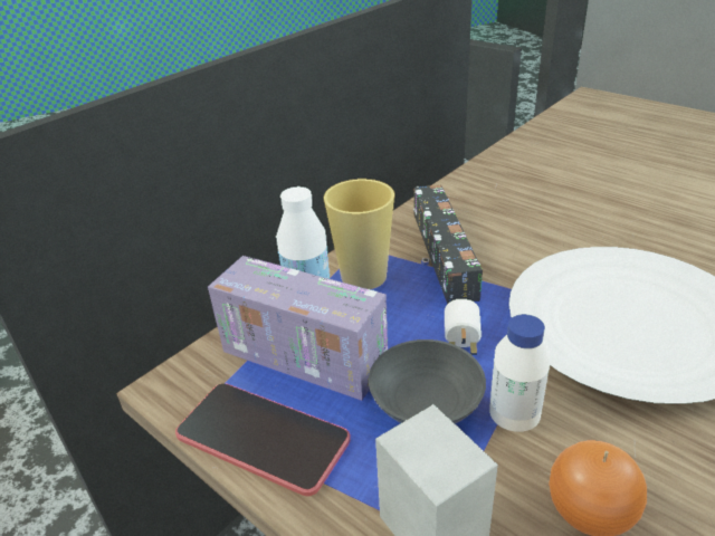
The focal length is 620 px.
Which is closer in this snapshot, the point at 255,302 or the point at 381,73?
the point at 255,302

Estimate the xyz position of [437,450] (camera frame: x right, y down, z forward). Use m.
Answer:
(0.056, 0.128, 0.436)

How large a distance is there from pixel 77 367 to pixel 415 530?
25.85 inches

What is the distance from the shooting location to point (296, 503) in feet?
1.709

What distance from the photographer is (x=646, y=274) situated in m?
0.731

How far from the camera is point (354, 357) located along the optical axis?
0.577 m

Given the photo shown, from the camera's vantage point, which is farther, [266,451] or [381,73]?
[381,73]

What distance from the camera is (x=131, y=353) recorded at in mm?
988

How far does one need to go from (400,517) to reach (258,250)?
2.384 feet

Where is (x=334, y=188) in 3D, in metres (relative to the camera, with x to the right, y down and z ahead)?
(-0.027, -0.093, 0.728)

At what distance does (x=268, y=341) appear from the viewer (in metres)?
0.625

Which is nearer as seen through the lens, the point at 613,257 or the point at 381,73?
the point at 613,257

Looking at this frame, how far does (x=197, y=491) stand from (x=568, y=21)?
2.151 m

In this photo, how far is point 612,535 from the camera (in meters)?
0.460

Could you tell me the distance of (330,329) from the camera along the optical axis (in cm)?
57.1

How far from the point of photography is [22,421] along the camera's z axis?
163.3 cm

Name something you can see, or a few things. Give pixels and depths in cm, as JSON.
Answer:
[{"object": "box", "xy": [447, 245], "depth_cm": 74.0}, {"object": "charger", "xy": [463, 324], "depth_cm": 64.1}, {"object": "plate", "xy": [625, 322], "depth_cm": 67.4}, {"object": "phone", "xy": [265, 438], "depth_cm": 56.6}]

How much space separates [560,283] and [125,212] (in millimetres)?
598
